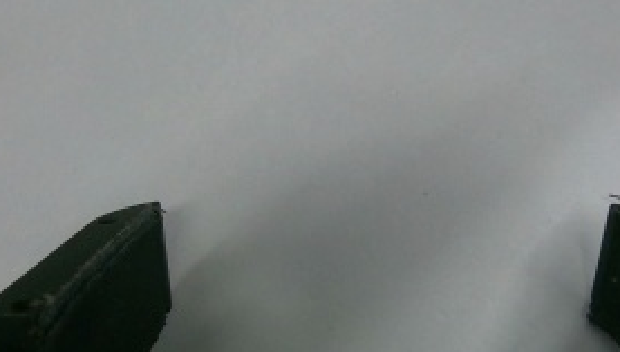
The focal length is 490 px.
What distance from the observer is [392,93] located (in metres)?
0.13

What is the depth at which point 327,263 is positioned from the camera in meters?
0.11

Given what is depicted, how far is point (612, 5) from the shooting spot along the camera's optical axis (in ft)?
0.46

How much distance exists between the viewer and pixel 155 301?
0.302 feet

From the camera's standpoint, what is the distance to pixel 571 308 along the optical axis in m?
0.10

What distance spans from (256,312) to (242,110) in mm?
53

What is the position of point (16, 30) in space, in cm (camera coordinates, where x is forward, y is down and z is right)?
(14.8, -4.2, -8.6)

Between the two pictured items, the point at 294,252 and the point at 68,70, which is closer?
the point at 294,252

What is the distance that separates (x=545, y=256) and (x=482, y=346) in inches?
1.01

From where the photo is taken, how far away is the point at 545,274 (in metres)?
0.10

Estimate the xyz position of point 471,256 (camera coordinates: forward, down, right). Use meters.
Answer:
(0.108, 0.018, 0.037)

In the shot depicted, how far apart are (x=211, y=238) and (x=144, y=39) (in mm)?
66

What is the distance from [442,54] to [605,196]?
0.06 metres

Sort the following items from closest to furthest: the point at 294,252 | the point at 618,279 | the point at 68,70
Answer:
the point at 618,279, the point at 294,252, the point at 68,70

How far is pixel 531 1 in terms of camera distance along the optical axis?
0.14 meters

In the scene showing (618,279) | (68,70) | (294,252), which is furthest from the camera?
(68,70)

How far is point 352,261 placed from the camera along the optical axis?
0.11 meters

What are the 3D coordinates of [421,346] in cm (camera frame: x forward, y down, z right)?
(10.0, 3.6, 2.4)

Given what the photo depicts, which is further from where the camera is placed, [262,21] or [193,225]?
[262,21]

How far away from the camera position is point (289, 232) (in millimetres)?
113

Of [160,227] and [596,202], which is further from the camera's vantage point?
[596,202]

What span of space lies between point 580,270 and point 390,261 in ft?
0.14
